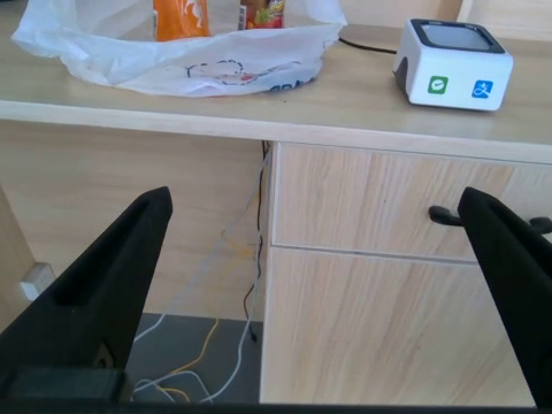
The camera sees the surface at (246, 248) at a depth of 106.4 cm.
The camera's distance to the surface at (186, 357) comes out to 115.6 cm.
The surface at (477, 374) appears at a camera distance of 58.6 cm.
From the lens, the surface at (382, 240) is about 43.0 cm away.
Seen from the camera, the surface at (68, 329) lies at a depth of 7.4 cm.
